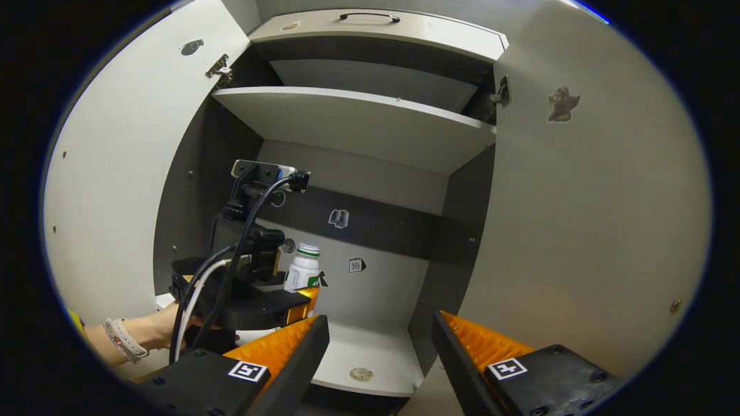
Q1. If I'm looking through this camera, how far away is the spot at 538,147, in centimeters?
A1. 15.2 cm.

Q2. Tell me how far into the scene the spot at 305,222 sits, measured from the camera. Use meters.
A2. 0.487 m.

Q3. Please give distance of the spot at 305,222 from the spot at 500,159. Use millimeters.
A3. 408 mm.

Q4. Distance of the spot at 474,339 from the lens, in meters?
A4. 0.092 m.

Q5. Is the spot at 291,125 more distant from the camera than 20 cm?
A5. Yes.

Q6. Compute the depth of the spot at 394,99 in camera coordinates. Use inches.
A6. 10.5 in.

